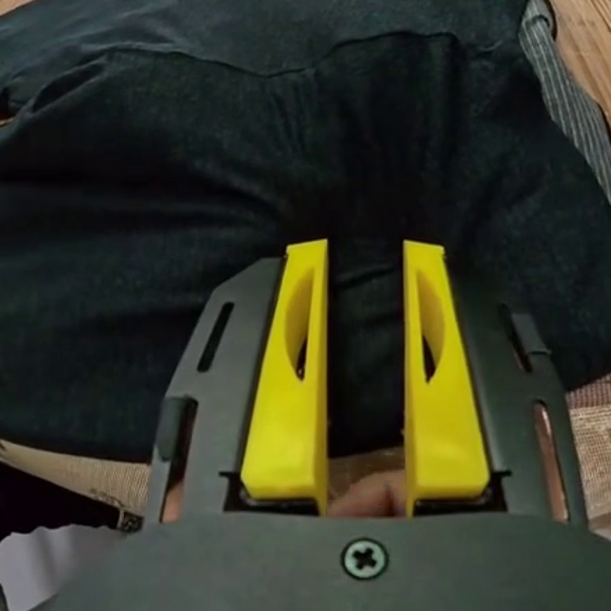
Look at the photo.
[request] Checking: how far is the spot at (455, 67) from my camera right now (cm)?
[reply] Approximately 16.4 cm.
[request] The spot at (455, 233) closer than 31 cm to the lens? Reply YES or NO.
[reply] YES.
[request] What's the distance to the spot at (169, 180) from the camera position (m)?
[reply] Approximately 0.182 m.
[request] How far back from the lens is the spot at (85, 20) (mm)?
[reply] Approximately 338 mm.
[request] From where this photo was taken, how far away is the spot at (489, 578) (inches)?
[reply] Approximately 1.7 in.
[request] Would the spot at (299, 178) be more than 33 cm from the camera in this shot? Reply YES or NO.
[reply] NO.
